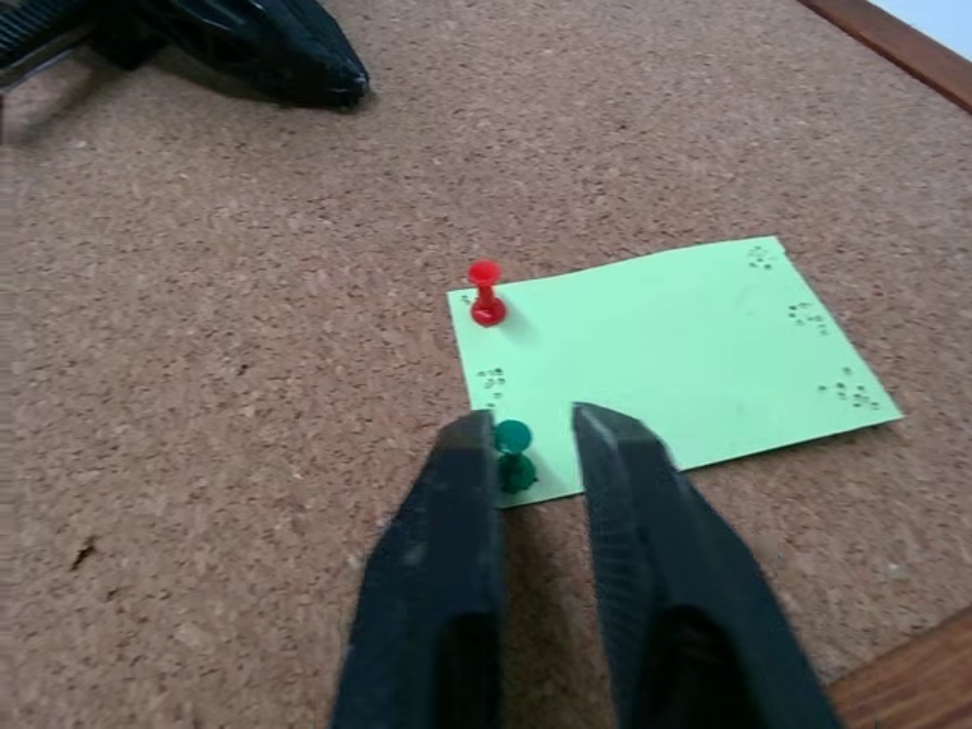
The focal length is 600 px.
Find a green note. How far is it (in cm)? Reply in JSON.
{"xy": [684, 366], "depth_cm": 11.9}
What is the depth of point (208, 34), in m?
0.166
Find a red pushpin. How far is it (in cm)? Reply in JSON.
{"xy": [486, 292], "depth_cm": 12.1}
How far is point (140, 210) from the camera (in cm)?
14.9
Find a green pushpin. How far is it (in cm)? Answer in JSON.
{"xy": [514, 456], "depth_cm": 10.2}
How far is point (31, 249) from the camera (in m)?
0.142
